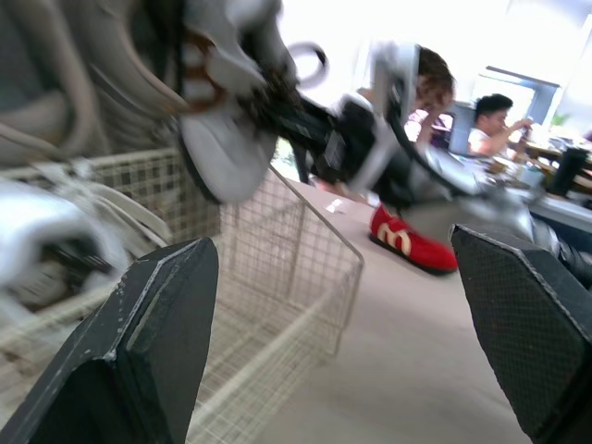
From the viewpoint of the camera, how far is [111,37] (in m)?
0.209

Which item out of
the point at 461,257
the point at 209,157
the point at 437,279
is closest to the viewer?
the point at 461,257

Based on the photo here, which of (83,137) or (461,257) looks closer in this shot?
(461,257)

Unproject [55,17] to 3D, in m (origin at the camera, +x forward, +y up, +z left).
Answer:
(0.190, 0.104, 0.127)

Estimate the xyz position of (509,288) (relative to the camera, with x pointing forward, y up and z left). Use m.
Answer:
(0.074, -0.014, -0.042)

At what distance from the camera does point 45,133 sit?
7.57 inches

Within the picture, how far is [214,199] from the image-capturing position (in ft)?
0.864

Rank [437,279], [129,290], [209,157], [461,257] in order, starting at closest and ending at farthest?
[129,290] → [461,257] → [209,157] → [437,279]

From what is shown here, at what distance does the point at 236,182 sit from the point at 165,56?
0.099 metres

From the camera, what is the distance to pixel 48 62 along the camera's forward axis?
19.3cm

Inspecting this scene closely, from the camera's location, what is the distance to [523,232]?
0.979 ft

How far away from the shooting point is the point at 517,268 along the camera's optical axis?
2.82 inches

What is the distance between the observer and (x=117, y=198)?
221 mm

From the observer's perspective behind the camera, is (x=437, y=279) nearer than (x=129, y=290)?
No

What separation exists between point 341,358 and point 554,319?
31.9cm

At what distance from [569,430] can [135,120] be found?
0.828 ft

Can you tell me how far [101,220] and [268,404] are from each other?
0.644 ft

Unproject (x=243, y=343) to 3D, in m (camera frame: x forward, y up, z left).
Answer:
(0.350, -0.119, 0.054)

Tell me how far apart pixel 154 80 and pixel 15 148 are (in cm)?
8.5

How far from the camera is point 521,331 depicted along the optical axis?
0.070 metres

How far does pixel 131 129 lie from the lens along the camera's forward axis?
0.787 feet

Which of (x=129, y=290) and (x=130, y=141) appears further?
(x=130, y=141)

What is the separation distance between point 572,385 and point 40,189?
0.206 meters
